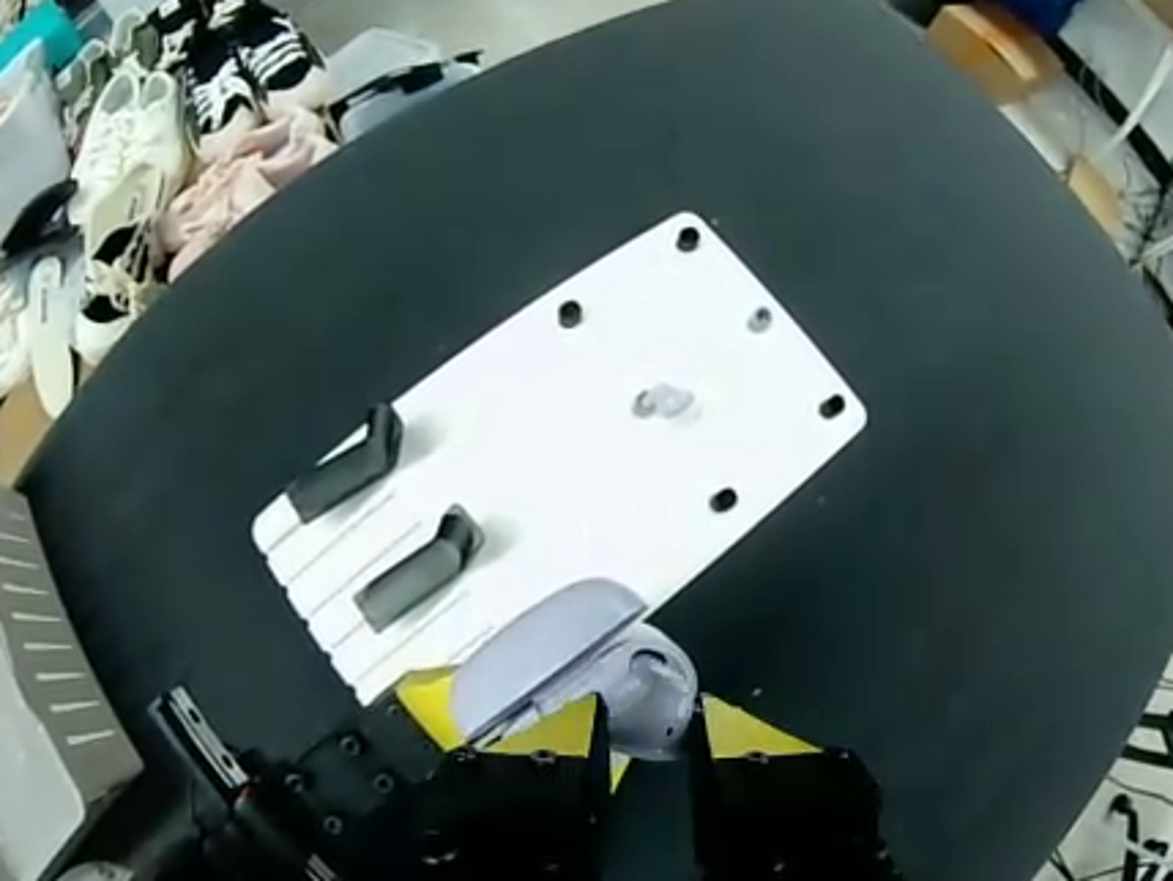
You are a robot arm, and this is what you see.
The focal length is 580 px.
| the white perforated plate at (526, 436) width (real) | 6.1 inches |
